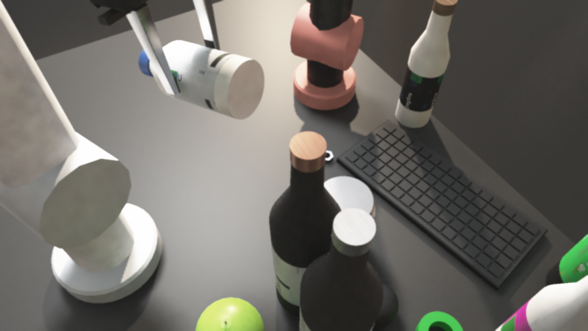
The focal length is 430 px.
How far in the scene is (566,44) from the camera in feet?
6.446

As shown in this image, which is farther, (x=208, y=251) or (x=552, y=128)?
(x=552, y=128)

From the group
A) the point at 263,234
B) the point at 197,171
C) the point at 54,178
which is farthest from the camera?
the point at 197,171

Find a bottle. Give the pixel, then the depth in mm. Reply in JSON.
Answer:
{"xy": [211, 78], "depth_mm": 378}

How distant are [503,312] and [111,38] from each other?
89.4 cm

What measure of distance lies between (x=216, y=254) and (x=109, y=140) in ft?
1.000

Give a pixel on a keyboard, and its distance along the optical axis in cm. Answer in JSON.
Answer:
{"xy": [444, 202], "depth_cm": 65.4}

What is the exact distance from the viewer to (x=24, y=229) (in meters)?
0.651

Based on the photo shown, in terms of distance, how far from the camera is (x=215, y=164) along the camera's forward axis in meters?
0.724

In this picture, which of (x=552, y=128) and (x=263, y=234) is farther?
(x=552, y=128)

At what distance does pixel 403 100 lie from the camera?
743 millimetres

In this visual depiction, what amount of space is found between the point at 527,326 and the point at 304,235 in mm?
255

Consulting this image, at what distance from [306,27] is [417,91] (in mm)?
209

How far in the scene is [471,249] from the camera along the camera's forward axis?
0.606m

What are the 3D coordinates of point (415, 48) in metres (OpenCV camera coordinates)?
(0.187, -0.180, 0.672)

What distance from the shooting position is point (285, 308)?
568 mm

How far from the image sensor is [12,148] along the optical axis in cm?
37.8

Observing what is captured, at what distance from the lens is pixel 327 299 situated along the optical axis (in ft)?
1.188

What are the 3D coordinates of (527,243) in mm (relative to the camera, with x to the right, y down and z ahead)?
(331, 110, 615)
